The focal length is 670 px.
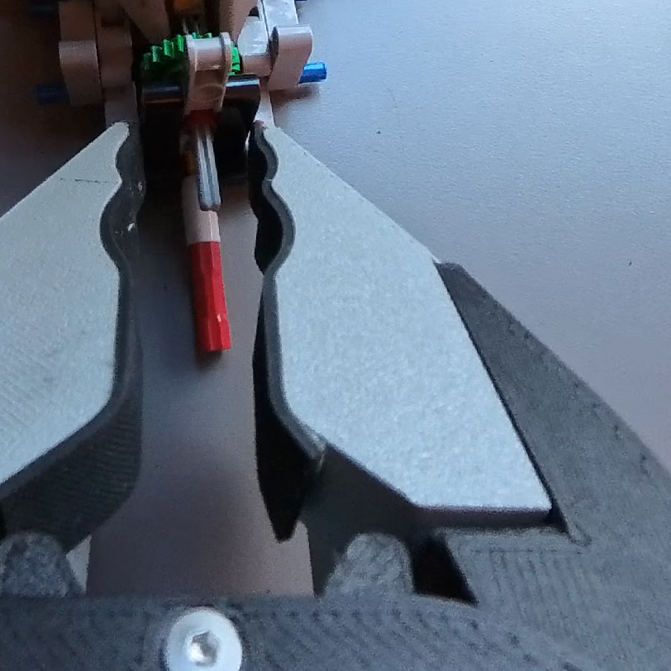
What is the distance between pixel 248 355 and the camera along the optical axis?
15.5 centimetres

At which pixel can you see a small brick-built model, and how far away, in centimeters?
[290,45], 14.1 centimeters

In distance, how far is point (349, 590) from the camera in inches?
2.53

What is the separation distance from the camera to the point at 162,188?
0.153 meters

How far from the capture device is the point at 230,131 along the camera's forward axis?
5.50 inches

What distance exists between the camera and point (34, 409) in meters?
0.071

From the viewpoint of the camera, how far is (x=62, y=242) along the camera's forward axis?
9.1cm

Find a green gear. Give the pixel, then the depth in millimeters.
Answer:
[161, 58], 123 millimeters

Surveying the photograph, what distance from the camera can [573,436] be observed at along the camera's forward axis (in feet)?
0.267

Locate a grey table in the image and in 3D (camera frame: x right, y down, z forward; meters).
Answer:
(522, 216), at (0.043, -0.032, 0.174)
